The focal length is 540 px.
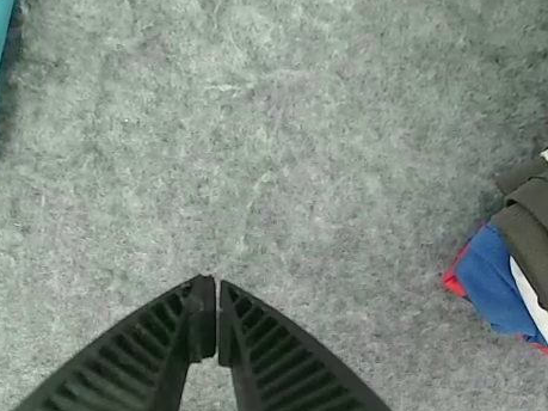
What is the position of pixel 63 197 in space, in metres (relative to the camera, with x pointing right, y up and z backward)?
(-0.092, 0.003, -0.232)

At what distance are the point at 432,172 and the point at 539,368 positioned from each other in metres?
0.118

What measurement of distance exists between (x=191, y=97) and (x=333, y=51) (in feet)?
0.200

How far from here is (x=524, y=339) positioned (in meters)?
0.264

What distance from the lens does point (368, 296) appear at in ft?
0.835

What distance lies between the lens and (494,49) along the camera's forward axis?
223 millimetres

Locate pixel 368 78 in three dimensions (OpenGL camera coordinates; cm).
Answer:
(3.9, 5.2, -22.4)

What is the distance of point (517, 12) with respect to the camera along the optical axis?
0.219 meters

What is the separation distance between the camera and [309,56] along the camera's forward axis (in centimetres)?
22.0

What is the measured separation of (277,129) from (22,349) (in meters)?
0.160

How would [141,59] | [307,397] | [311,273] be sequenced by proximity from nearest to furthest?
[307,397] < [141,59] < [311,273]

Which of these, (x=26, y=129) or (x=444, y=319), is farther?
(x=444, y=319)

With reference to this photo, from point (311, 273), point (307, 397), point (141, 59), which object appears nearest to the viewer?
point (307, 397)

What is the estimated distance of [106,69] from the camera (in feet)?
0.710

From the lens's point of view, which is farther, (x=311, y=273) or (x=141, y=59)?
(x=311, y=273)

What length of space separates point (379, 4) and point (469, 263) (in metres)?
0.115

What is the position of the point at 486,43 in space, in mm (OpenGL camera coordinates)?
(86, 66, -222)

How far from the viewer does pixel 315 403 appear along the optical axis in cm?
9.2

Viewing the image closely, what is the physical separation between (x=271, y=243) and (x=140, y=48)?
0.100m

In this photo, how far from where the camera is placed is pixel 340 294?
0.253 metres

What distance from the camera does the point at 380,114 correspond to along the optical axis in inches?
9.00

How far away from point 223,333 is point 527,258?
11.3 centimetres

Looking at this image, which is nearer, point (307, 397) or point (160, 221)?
point (307, 397)
